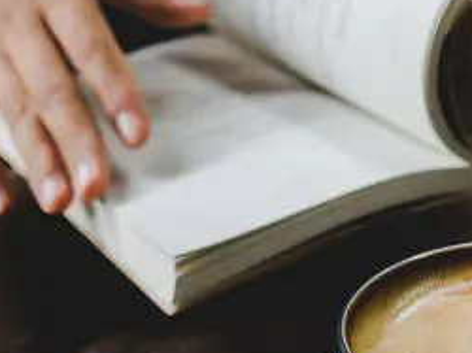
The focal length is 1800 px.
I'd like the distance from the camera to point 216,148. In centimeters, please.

About 69.1 cm.

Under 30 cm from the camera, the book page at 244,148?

No.

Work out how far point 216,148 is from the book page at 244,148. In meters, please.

About 0.012 m.

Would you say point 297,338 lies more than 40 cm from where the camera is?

Yes.

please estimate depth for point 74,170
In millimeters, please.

About 669 mm.

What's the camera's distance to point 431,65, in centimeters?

About 68.1 cm.

